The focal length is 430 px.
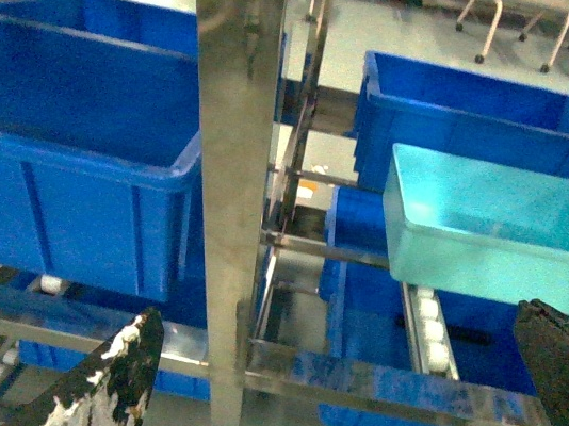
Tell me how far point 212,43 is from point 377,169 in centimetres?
59.0

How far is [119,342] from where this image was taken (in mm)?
84

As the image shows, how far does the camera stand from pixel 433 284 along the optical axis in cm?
53.9

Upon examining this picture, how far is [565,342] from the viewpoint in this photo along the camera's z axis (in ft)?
0.271

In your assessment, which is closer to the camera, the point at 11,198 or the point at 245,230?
the point at 245,230

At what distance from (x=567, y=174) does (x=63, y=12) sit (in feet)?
3.318

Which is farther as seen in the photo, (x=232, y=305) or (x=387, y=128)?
(x=387, y=128)

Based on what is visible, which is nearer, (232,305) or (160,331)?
(160,331)

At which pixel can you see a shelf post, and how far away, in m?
(232, 171), 0.242 m

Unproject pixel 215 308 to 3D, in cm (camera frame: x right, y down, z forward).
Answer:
(-5.4, 7.5, 33.9)

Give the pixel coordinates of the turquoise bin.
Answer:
(490, 229)

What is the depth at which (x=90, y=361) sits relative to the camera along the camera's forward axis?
7.9 cm

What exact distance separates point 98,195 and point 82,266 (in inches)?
4.18

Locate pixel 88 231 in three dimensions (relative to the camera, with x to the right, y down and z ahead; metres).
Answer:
(-0.188, 0.018, 0.422)

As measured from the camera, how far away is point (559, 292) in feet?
1.695

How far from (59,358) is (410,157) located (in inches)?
26.75

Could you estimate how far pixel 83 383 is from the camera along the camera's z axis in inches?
2.89

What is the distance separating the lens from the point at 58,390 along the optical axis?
72 mm

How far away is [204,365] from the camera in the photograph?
1.409 ft
